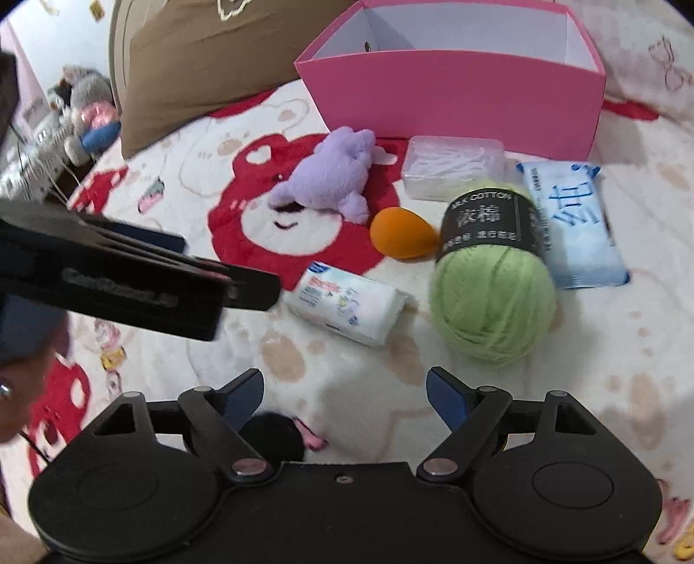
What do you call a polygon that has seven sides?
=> A polygon with seven sides is called a heptagon.
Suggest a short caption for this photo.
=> Gripper over assorted items on a bed
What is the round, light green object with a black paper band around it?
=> It is a ball of yarn.
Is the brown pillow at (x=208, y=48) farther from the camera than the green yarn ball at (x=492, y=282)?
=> yes
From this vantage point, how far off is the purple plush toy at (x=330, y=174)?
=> 29.0 centimeters
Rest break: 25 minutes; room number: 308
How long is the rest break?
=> The rest break is 25 minutes long.
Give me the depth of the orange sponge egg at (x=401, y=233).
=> 24.9 centimeters
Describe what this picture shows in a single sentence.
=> A black gripper reaches toward a plush toy, a ball of yarn, small packets and a pink box laid out on a patterned bedspread.
